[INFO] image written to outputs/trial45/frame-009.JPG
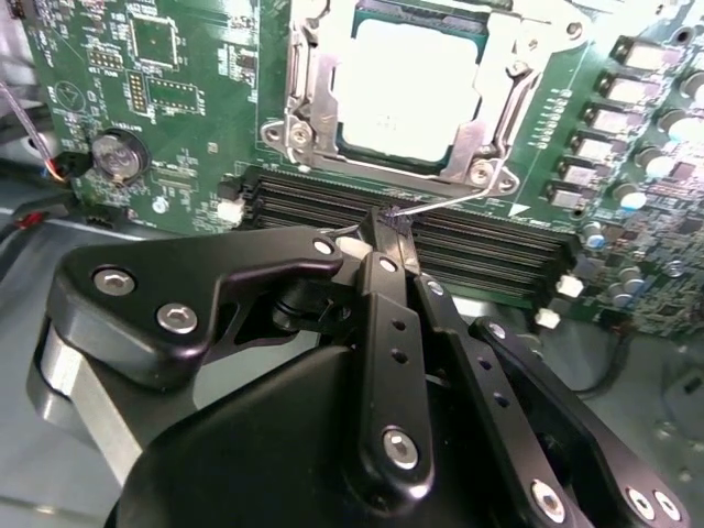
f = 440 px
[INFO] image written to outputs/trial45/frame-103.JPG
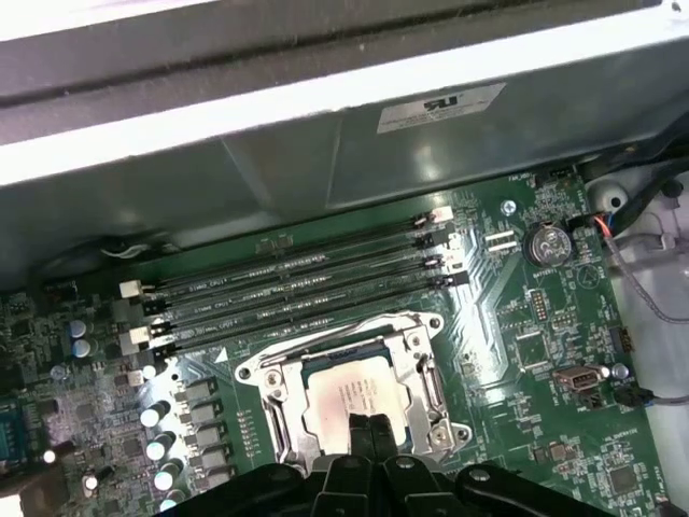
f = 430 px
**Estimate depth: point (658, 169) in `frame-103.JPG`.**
Roughly 9.5 inches.

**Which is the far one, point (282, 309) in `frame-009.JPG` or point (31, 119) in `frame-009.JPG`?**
point (31, 119) in `frame-009.JPG`

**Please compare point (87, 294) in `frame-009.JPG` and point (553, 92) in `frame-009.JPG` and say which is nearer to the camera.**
Point (87, 294) in `frame-009.JPG`.

